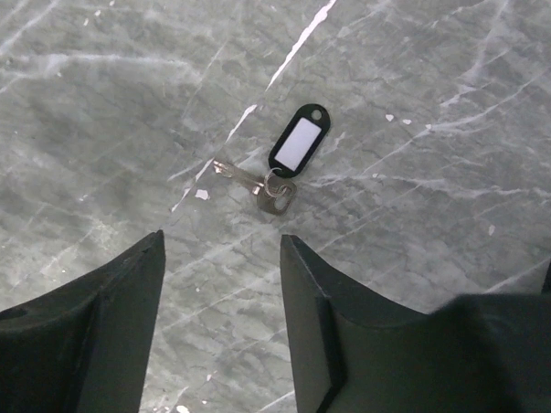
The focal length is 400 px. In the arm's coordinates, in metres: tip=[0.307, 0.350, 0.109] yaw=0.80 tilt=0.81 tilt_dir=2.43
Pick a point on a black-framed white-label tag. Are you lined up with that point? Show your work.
Black-framed white-label tag: pixel (307, 127)
Spot straight below the gripper: (239, 212)
Offset right in the image ~ 0.041 m
Offset up in the image ~ 0.052 m
Image right, in the arm's axes = (cos(yaw), sin(yaw)) = (cos(0.80), sin(0.80)) = (0.697, 0.717)
Image up, in the arm's axes = (-sin(yaw), cos(yaw)) = (-0.717, 0.697)
Move = offset right * image right + offset up * image up = 0.041 * (0.697, 0.717) + 0.052 * (-0.717, 0.697) = (-0.009, 0.066) m
New position = tip + move = (0.307, 0.350) + (-0.009, 0.066) = (0.298, 0.416) m
Distance to move = sqrt((-0.009)**2 + 0.066**2) = 0.067 m
Lined up (within 0.02 m)? 0.067 >= 0.02, so no
